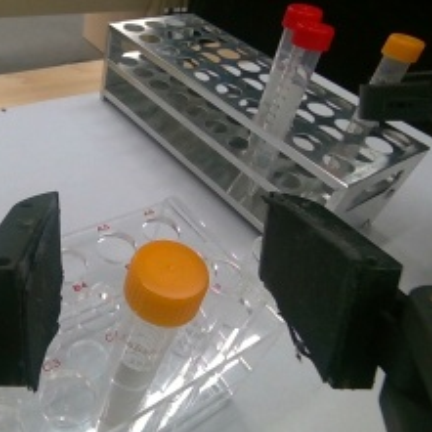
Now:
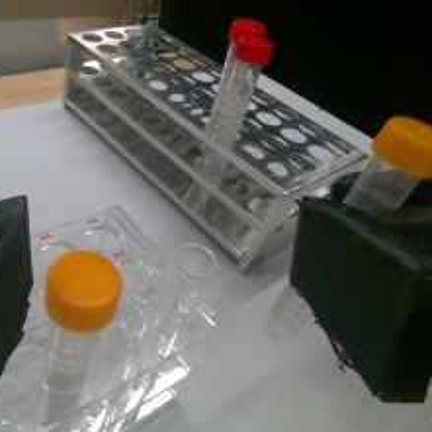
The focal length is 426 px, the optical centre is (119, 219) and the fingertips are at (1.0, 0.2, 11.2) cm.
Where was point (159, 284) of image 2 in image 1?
[224, 279]
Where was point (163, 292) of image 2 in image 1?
[229, 287]
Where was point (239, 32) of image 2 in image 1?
[294, 17]
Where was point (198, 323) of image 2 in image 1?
[267, 320]
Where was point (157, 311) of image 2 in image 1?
[223, 307]
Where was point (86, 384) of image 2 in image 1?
[154, 380]
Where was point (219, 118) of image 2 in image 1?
[271, 108]
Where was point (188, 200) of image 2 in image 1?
[233, 193]
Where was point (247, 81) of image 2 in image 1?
[303, 68]
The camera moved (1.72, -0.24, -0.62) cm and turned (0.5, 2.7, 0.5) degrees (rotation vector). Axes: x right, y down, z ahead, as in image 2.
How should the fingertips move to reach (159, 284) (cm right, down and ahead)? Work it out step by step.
Match in image 1: (224, 279)
Lens distortion: small
Corrected for the turn = (224, 279) rotated by (-0.5, -2.7, -0.5) degrees = (204, 281)
Parallax in x = 204 - 159 = 45 px
Pixels from centre = 204 - 119 = 85 px
Depth = (focal length * move right - pixels from centre * move ahead) / parallax = (426 * 1.72 - 85 * (-0.62)) / 45 = (732.72 - (-52.7)) / 45 = 785.42 / 45 = 17.5 cm
Right of the camera = (x - centre x) * depth / focal length = (159 - 119) * 17.5 / 426 = 1.6 cm
Down from the camera = (y - centre y) * depth / focal length = (284 - 219) * 17.5 / 426 = 2.7 cm
From the fingertips = (right, down, depth) - fingertips = (1.6, 2.7, 17.5) - (1.0, 0.2, 11.2) = (0.6, 2.5, 6.3) cm
Is that point where the fingertips would close? no
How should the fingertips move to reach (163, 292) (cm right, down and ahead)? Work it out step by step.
Match in image 1: (229, 287)
Lens distortion: small
Corrected for the turn = (229, 287) rotated by (-0.5, -2.7, -0.5) degrees = (209, 289)
Parallax in x = 209 - 163 = 46 px
Pixels from centre = 209 - 119 = 90 px
Depth = (focal length * move right - pixels from centre * move ahead) / parallax = (426 * 1.72 - 90 * (-0.62)) / 46 = (732.72 - (-55.8)) / 46 = 788.52 / 46 = 17.1 cm
Right of the camera = (x - centre x) * depth / focal length = (163 - 119) * 17.1 / 426 = 1.8 cm
Down from the camera = (y - centre y) * depth / focal length = (292 - 219) * 17.1 / 426 = 2.9 cm
From the fingertips = (right, down, depth) - fingertips = (1.8, 2.9, 17.1) - (1.0, 0.2, 11.2) = (0.8, 2.7, 5.9) cm
Is that point where the fingertips would close? no
